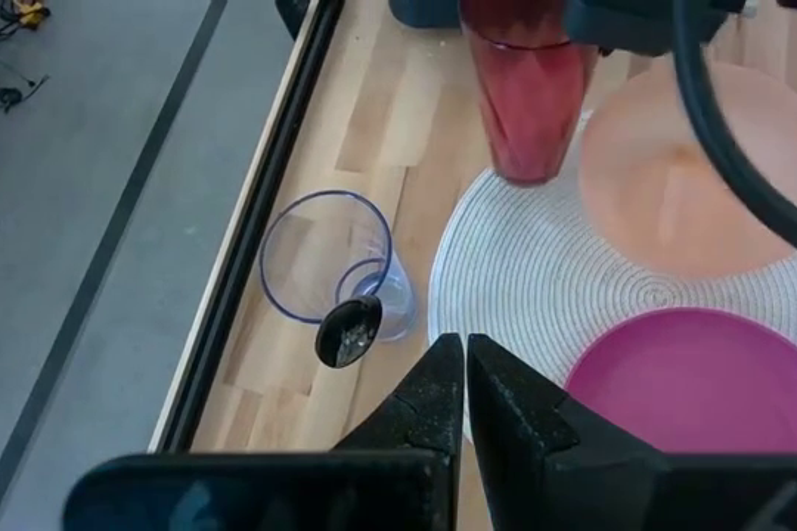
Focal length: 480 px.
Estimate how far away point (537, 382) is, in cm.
7.9
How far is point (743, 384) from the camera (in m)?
0.352
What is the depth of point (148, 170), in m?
1.642
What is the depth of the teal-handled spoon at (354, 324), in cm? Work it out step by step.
Physical size: about 4.4 cm
Opposite edges: (321, 358), (379, 300)
Apparent size = sqrt((379 - 321)^2 + (358 - 300)^2) = 82 px
Distance = focal length * physical size / apparent size = 480 * 4.4 / 82 = 25.8 cm
